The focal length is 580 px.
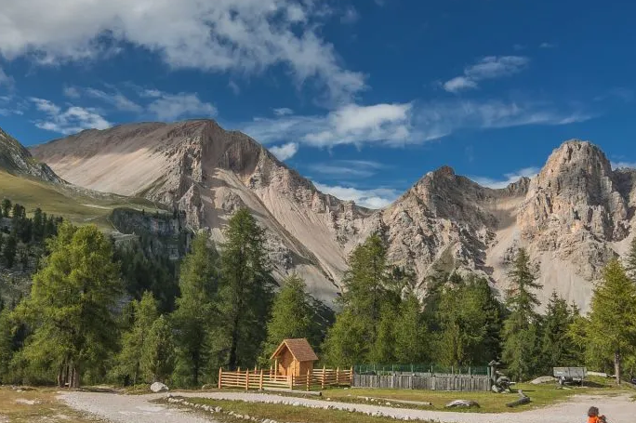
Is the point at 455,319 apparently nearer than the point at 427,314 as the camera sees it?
Yes

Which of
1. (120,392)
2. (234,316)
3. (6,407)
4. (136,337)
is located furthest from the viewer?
(136,337)

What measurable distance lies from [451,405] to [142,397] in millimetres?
22867

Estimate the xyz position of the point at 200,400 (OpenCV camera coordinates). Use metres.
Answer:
(-7.97, 12.74, 38.60)

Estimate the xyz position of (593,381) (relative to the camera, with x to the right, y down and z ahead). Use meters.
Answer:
(25.00, 15.56, 55.45)

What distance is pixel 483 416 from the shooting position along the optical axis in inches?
1158

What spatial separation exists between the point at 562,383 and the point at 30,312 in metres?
45.5

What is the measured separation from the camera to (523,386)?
51002 millimetres

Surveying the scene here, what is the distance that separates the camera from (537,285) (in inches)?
3158

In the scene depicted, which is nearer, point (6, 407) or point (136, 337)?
point (6, 407)

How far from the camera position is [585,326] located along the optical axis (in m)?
57.7

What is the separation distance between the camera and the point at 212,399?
39.0 meters

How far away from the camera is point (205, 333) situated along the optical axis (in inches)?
2378

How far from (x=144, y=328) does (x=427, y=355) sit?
36.2 meters

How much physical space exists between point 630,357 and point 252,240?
121 feet

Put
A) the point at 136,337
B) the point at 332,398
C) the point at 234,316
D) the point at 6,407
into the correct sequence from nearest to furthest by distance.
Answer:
the point at 6,407 → the point at 332,398 → the point at 234,316 → the point at 136,337

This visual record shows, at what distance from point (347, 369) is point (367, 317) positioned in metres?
6.47

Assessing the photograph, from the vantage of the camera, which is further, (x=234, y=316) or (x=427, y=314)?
(x=427, y=314)

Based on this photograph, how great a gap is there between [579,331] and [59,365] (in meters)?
53.0

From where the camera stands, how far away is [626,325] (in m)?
53.2

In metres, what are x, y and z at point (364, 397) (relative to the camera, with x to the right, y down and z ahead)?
(2.98, 12.46, 39.28)

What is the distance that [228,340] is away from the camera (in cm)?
5971

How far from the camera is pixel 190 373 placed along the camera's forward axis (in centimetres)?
6075
